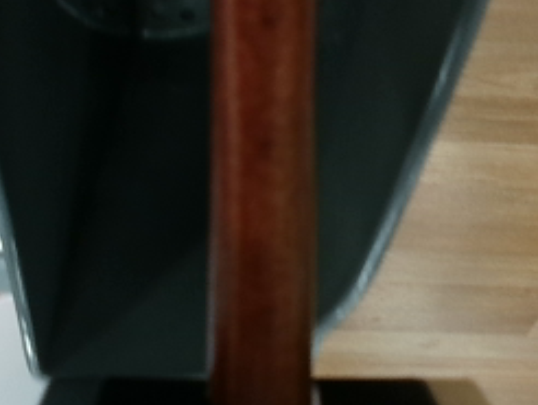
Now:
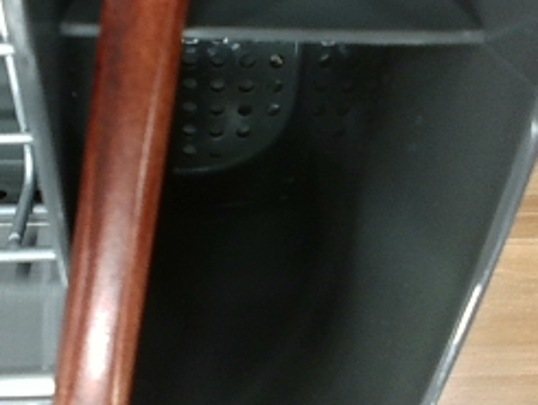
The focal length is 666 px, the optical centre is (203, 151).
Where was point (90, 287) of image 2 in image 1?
moved
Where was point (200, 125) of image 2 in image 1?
out of view
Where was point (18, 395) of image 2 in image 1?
out of view
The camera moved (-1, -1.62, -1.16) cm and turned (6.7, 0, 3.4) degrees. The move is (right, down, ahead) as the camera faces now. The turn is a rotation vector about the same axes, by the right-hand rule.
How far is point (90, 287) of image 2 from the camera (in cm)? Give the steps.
Same point in image 1: it moved, so can't triangulate
Estimated depth ≈ 8.2 cm
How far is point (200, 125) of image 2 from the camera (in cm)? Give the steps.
Same point in image 1: out of view, so can't triangulate
Estimated depth ≈ 19.6 cm
